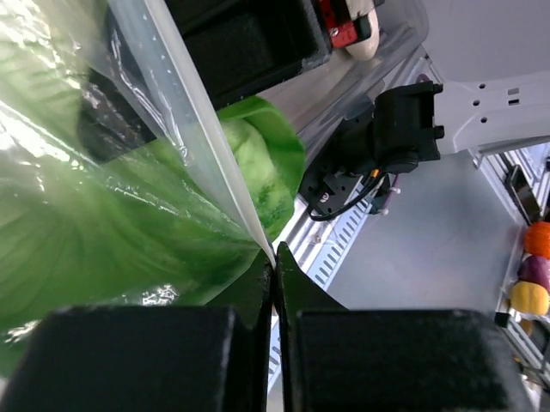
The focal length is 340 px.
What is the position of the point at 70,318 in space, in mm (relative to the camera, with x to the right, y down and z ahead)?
(-22, 11, 35)

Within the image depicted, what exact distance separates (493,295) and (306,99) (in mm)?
544

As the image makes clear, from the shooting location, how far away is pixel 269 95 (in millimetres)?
422

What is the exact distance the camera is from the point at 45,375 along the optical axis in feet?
0.101

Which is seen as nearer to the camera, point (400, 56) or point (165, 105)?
point (165, 105)

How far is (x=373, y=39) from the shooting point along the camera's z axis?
18.59 inches

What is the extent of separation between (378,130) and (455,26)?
1.138 ft

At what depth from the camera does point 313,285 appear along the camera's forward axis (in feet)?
0.322

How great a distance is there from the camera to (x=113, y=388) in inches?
1.19

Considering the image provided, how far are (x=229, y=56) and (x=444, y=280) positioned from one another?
22.95 inches

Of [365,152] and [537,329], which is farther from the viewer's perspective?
[537,329]

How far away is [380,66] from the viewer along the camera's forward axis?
54.1cm

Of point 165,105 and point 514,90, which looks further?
point 514,90

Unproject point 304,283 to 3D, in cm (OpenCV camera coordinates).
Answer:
(0.8, 2.2, 10.0)

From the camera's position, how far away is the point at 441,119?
13.24 inches

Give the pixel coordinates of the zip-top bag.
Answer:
[193, 120]

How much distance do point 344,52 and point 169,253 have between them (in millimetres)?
458

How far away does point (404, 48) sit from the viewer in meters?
0.578
